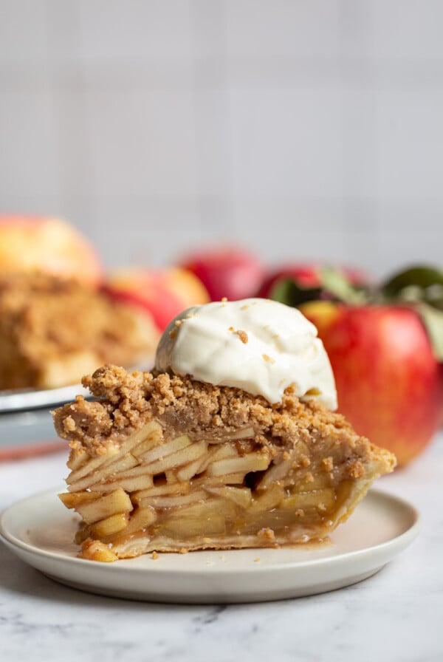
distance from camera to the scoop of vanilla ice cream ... 539 mm
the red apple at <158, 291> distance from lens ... 939 mm
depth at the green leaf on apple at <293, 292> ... 746 mm
